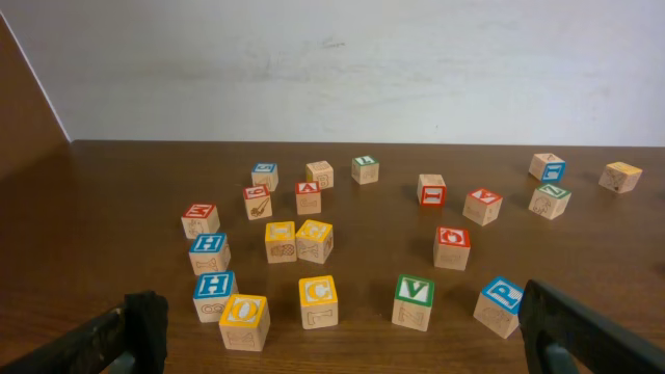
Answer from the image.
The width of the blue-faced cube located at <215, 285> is 3.0 cm.
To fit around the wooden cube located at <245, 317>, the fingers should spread 4.0 cm.
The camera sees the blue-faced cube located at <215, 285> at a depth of 28.7 cm.
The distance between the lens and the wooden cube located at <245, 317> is 25.9 cm.
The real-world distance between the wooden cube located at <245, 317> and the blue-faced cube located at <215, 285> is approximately 4.6 cm.
